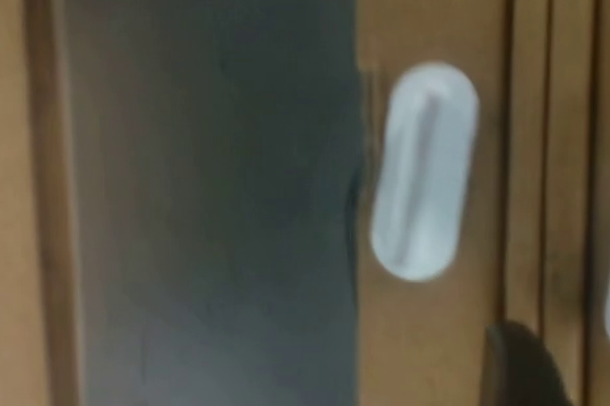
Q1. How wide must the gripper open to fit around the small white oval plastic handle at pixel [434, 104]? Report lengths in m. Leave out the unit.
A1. 0.015

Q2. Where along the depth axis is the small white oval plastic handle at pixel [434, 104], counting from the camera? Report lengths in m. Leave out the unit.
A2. 0.131

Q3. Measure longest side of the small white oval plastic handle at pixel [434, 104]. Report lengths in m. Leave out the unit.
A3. 0.037

